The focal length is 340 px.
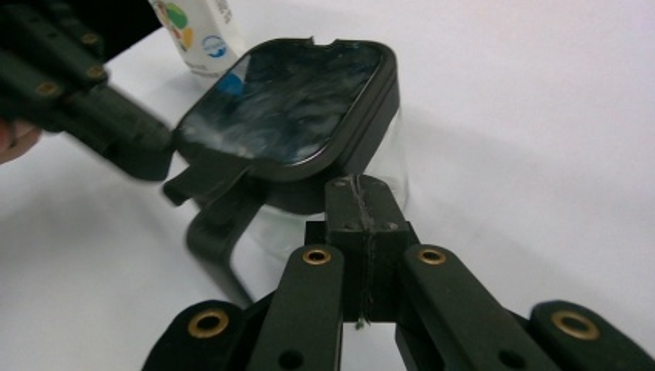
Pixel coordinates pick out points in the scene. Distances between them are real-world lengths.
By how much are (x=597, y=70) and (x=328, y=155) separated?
0.696ft

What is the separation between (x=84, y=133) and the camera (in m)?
0.128

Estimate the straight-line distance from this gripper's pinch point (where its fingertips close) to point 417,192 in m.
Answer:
0.085

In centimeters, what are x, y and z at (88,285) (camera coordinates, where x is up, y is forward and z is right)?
(-6.1, 20.5, -14.6)

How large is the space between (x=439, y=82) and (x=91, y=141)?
0.691 ft

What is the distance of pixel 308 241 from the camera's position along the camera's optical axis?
86mm

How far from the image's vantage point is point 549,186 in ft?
0.551

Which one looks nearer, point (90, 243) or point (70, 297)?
point (70, 297)

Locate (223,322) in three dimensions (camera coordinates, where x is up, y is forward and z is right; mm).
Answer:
(-23, 56, -17)

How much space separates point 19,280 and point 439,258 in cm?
27.8

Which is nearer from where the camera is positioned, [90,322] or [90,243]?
[90,322]

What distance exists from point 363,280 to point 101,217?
236 mm

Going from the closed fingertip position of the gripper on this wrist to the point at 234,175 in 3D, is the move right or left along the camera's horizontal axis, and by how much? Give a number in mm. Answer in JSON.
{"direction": "left", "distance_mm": 34}

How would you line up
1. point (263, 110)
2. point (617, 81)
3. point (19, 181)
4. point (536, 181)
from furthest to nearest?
1. point (19, 181)
2. point (617, 81)
3. point (536, 181)
4. point (263, 110)

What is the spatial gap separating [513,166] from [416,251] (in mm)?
137

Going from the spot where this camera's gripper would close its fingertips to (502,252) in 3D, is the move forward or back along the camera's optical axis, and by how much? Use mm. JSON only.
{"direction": "forward", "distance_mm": 42}

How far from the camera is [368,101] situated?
116mm

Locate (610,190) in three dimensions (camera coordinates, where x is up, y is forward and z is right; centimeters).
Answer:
(-0.2, 15.8, 13.6)

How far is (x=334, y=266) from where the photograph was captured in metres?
0.068

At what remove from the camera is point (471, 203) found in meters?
0.173

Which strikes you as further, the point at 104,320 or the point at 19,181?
the point at 19,181

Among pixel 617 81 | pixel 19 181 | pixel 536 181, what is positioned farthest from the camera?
pixel 19 181

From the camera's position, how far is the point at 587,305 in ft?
0.437

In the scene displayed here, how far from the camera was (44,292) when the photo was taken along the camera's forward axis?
210 mm

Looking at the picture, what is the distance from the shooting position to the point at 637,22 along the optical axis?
0.731 ft

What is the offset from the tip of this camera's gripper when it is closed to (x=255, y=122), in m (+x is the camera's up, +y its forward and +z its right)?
(0.031, 0.008, -0.034)

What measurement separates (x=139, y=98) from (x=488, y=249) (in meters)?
0.342
